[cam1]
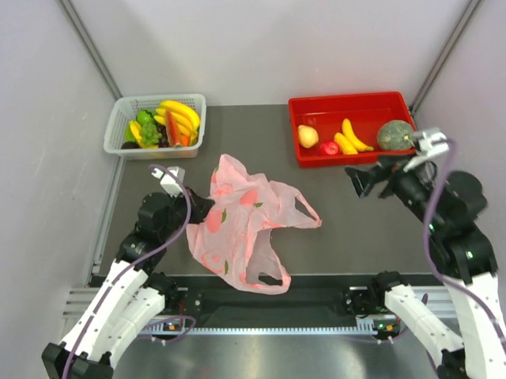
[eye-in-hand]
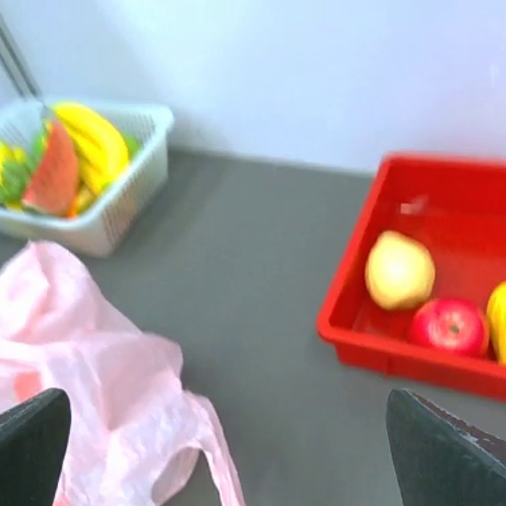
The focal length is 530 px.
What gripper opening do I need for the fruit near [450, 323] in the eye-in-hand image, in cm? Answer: 6.8 cm
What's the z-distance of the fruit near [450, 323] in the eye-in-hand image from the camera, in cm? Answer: 50.2 cm
